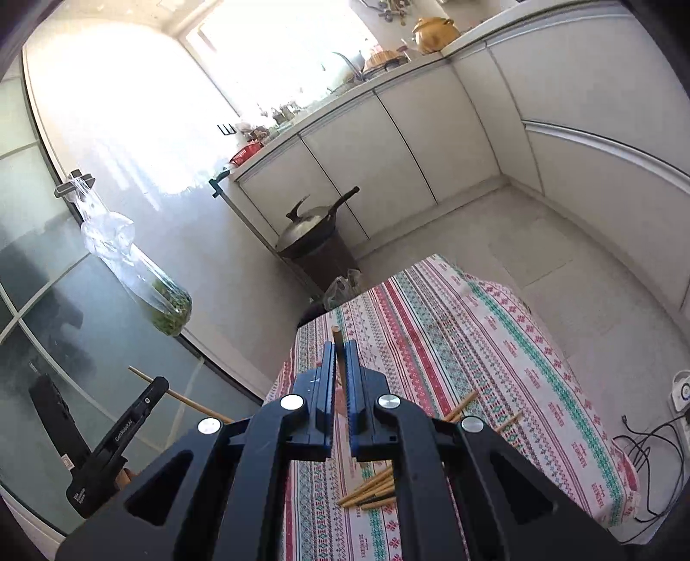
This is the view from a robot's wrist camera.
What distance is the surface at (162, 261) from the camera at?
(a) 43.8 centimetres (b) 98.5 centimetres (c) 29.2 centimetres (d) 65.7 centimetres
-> d
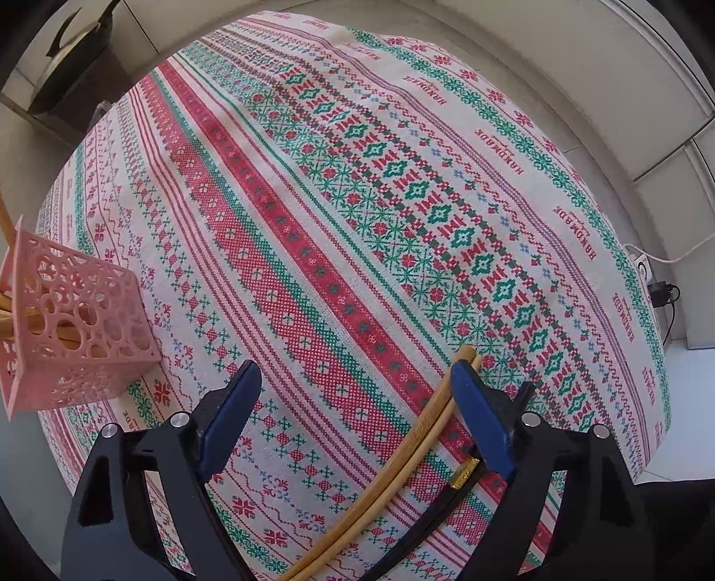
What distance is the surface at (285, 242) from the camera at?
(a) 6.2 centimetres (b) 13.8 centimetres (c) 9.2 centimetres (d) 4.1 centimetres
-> b
